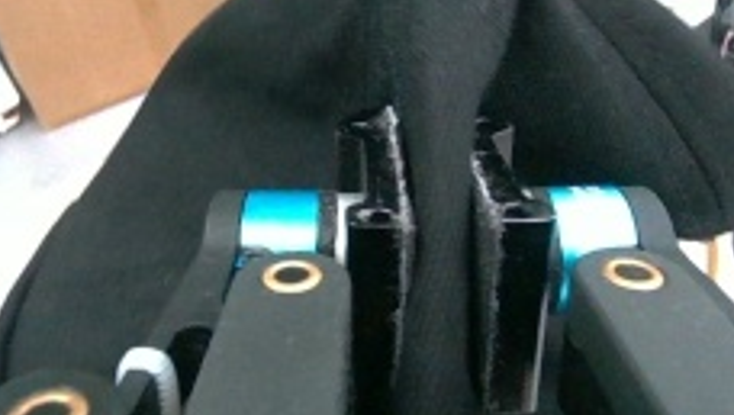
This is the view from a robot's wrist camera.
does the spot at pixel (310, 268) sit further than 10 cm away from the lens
no
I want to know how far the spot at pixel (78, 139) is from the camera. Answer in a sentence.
In camera coordinates, the spot at pixel (78, 139) has a depth of 195.2 cm.
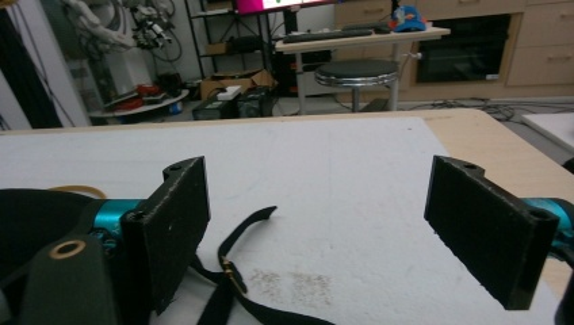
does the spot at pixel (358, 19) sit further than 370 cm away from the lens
no
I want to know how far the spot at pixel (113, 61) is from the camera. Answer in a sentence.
In camera coordinates, the spot at pixel (113, 61) has a depth of 277.5 cm.
